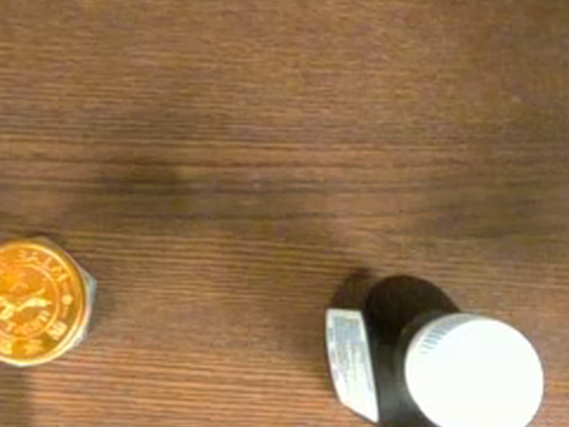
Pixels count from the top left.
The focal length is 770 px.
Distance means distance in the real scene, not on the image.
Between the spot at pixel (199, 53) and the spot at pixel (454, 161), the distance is 0.114 metres.
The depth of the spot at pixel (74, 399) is 0.288 metres.
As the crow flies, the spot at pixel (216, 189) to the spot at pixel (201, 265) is 0.030 metres.
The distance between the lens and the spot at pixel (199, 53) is 0.311 metres.
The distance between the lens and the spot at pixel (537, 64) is 0.336 metres.
